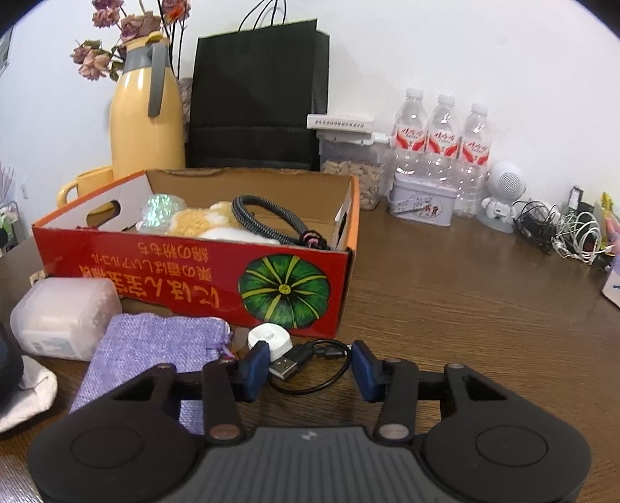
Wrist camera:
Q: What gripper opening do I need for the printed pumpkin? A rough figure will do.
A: The printed pumpkin: about 58 mm.
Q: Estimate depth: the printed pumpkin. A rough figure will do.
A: 180 mm from the camera.
